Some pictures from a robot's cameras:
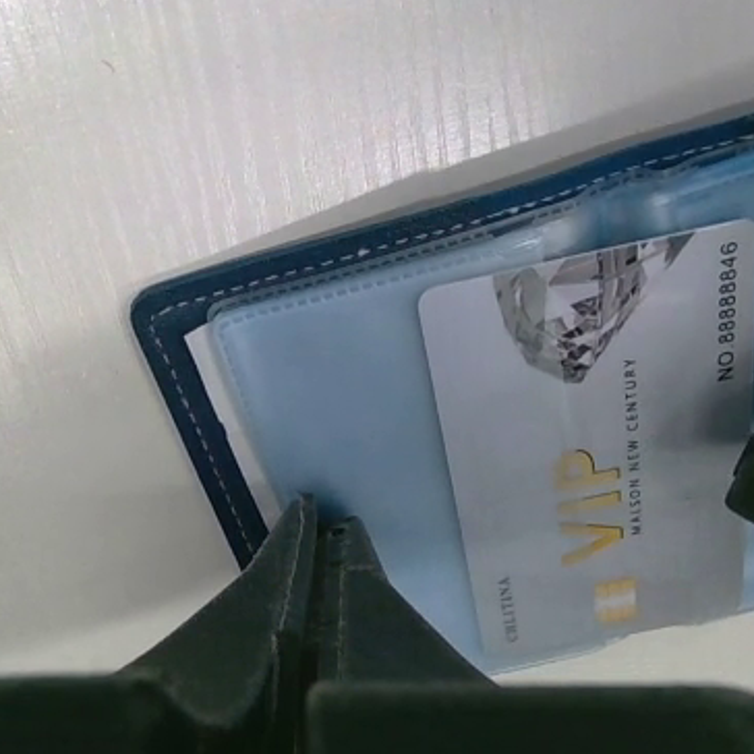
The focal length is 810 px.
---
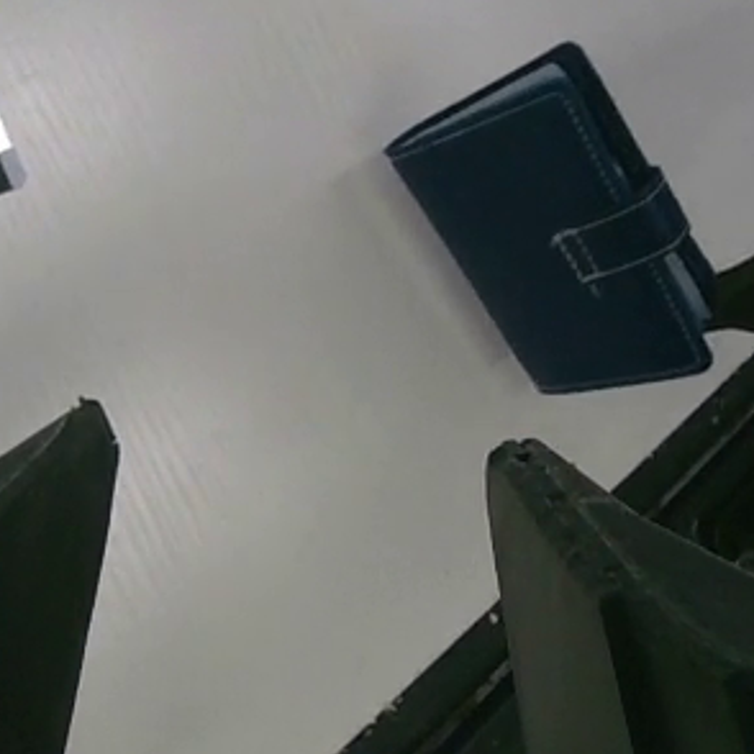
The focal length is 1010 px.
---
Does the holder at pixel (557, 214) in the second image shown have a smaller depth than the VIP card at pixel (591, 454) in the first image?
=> No
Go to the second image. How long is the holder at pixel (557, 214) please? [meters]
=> 0.110
